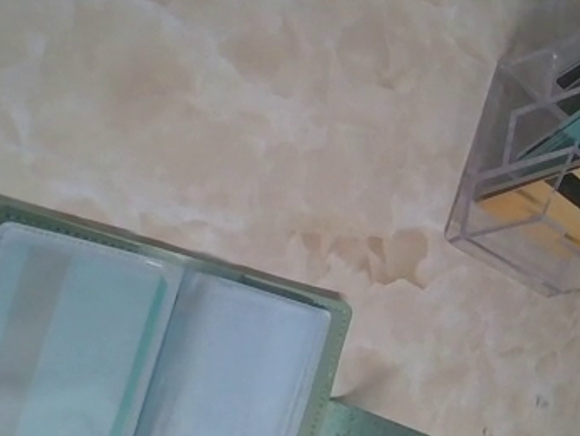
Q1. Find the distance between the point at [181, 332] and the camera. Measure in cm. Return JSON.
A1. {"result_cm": 22.5}

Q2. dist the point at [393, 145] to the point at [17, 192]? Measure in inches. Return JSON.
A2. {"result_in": 6.2}

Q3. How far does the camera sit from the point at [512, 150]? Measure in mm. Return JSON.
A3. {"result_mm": 312}

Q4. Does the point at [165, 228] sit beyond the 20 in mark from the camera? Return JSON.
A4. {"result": false}

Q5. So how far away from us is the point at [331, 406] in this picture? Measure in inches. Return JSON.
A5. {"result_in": 10.9}

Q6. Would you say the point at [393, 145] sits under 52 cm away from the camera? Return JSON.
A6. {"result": true}

